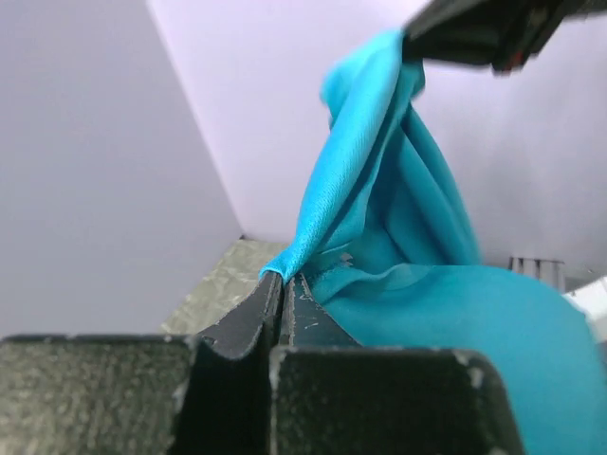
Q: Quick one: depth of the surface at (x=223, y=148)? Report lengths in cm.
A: Roughly 93.6 centimetres from the viewpoint.
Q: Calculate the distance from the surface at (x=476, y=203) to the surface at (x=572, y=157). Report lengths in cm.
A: Straight line: 17.3 centimetres.
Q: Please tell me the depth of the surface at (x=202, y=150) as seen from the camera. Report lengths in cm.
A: Roughly 94.9 centimetres.
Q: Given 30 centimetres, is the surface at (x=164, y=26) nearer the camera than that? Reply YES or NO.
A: NO.
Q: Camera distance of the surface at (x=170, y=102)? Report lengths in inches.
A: 33.4 inches from the camera.
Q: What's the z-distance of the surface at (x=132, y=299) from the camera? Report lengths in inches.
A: 31.7 inches or so.
